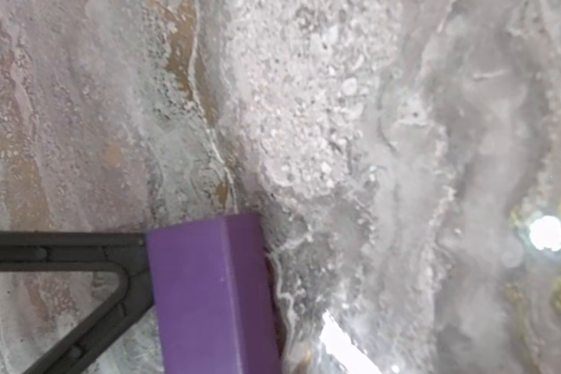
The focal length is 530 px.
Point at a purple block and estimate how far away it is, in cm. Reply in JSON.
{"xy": [211, 286], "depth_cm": 13.0}
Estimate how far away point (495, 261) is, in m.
0.109
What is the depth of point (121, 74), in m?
0.166
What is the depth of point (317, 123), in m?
0.130
